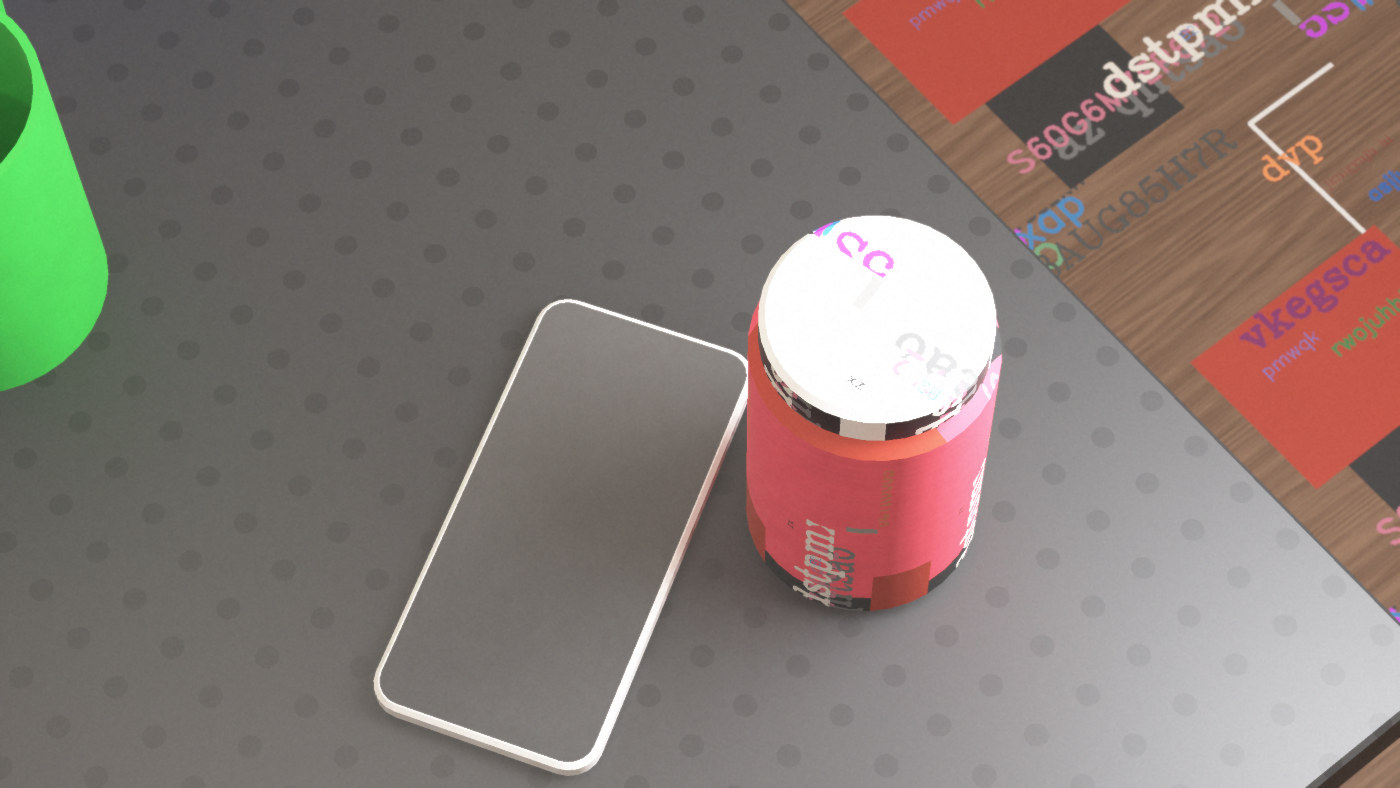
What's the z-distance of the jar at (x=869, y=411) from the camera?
887 millimeters.

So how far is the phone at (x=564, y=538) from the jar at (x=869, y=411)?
157 millimeters.

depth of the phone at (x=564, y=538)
1007 millimeters.

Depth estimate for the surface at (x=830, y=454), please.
904 millimeters.

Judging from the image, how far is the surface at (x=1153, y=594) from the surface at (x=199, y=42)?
391 millimeters.

